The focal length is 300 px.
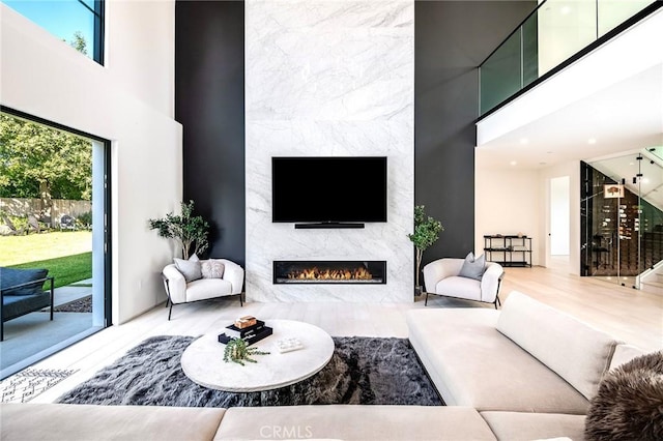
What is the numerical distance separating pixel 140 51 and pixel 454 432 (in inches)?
220

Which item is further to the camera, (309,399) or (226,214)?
(226,214)

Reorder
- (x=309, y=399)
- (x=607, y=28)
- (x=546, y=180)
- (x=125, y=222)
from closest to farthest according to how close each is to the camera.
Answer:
1. (x=309, y=399)
2. (x=607, y=28)
3. (x=125, y=222)
4. (x=546, y=180)

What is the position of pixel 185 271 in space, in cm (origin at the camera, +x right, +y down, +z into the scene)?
(-210, 74, 439)

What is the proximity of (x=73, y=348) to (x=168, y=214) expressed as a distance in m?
2.13

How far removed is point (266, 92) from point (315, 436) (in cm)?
476

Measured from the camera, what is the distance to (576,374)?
1606 mm

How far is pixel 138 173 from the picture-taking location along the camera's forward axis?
411 cm

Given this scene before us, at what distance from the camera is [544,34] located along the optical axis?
434 cm

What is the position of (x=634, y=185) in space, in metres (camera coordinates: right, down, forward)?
(5.93, -0.68, 5.95)

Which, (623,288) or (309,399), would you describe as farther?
(623,288)

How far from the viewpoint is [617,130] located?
4426 mm

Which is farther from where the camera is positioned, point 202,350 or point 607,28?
point 607,28

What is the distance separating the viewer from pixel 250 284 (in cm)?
487

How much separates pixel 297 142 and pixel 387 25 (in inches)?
92.3

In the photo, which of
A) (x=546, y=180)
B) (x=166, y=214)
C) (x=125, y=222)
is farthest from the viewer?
(x=546, y=180)

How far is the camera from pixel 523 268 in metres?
7.71

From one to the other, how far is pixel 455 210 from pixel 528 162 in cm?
327

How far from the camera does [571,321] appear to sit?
1824mm

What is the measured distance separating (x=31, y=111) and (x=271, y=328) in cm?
284

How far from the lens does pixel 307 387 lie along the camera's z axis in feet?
7.56

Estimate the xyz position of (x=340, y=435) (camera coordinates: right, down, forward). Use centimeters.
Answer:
(4, 89, 125)

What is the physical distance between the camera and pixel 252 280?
4.87 meters
